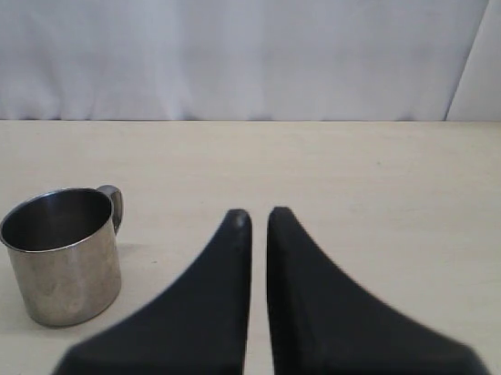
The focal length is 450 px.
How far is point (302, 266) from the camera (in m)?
0.09
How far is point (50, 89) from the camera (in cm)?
69.9
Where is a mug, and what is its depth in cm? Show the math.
Pixel: (57, 236)
Edges: (58, 190), (69, 325)
Size in pixels = √((69 − 58)² + (325 − 190)²) = 135 px
Real size ≈ 11.1 cm
Depth = focal length × real size / size in pixels = 450 × 11.1 / 135 = 37.0 cm
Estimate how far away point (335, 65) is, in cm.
68.4
